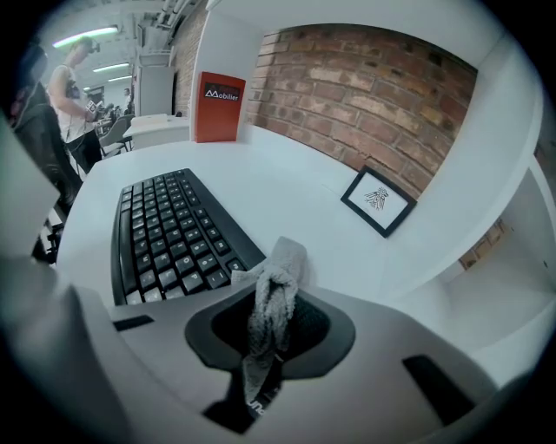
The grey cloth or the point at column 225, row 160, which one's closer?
The grey cloth, it seems.
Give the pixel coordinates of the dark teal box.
I can't spot any dark teal box.
